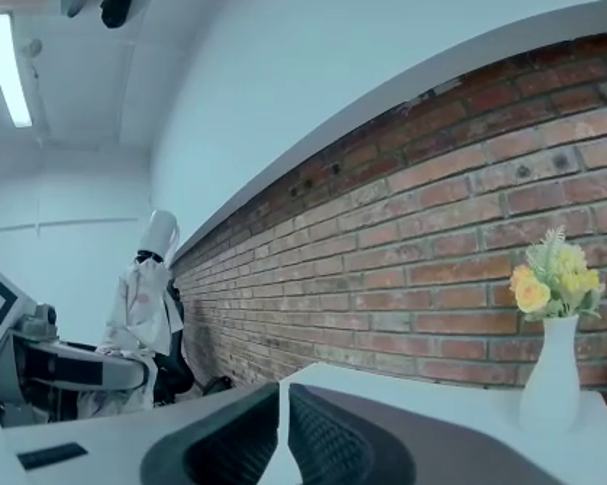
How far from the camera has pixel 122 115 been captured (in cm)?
188.0

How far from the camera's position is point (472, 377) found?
1.259ft

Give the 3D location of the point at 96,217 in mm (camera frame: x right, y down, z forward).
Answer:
(-2500, -405, 2039)

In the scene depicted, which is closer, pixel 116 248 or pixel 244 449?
pixel 244 449

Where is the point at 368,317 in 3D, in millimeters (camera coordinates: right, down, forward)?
(191, 211, 595)

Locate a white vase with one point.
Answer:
(554, 378)

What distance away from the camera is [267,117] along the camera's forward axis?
69.5 cm

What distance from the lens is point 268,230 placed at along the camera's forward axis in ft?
3.07

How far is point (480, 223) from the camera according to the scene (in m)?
0.41

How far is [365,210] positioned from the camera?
0.61m

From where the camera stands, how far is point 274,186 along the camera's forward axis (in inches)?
35.50

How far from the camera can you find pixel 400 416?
0.218 ft

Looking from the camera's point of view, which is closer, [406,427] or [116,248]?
[406,427]

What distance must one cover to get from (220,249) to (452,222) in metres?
1.19

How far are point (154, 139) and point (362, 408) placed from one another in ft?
11.04

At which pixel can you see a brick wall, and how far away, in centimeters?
[468, 242], 42.6 centimeters

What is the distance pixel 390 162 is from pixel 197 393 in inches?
106.11

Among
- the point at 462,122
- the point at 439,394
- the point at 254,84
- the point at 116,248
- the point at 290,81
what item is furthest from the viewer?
the point at 116,248

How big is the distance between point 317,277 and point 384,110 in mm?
524
